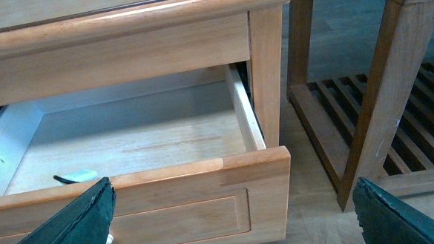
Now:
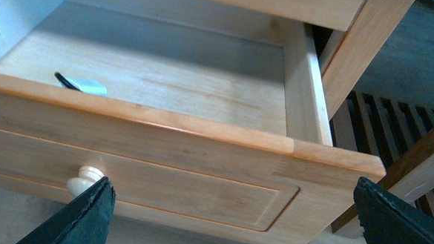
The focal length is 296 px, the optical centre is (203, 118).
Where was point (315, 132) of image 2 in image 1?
[253, 142]
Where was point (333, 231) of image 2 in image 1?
[342, 210]
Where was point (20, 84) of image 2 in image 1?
[31, 195]
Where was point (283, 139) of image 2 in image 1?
[214, 161]
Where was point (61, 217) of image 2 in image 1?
on the gripper
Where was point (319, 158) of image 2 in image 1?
[242, 163]
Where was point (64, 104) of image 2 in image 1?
[64, 197]
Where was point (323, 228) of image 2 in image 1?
[285, 209]
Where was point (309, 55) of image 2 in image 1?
[236, 84]
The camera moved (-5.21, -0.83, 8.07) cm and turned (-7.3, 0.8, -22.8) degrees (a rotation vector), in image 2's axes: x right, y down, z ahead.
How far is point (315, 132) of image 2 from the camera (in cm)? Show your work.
Same point in image 1: (253, 142)
Lens distortion: small
With the camera's turn undone = (253, 142) rotated by (7.3, -0.8, 22.8) degrees = (243, 122)
Disparity in x = 243 − 315 = -72 px
Pixels from centre = 243 − 203 = 40 px
Depth = (focal length × move right − pixels from centre × move ahead) / disparity = (296 × (-5.21) − 40 × 8.07) / (-72) = (-1542.16 − 322.8) / (-72) = -1864.96 / (-72) = 25.9 cm
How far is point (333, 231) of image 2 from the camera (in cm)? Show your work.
Same point in image 1: (342, 210)
Lens distortion: small
With the camera's turn undone = (342, 210) rotated by (7.3, -0.8, 22.8) degrees = (295, 214)
Disparity in x = 295 − 333 = -38 px
Pixels from centre = 295 − 203 = 92 px
Depth = (focal length × move right − pixels from centre × move ahead) / disparity = (296 × (-5.21) − 92 × 8.07) / (-38) = (-1542.16 − 742.44) / (-38) = -2284.6 / (-38) = 60.1 cm
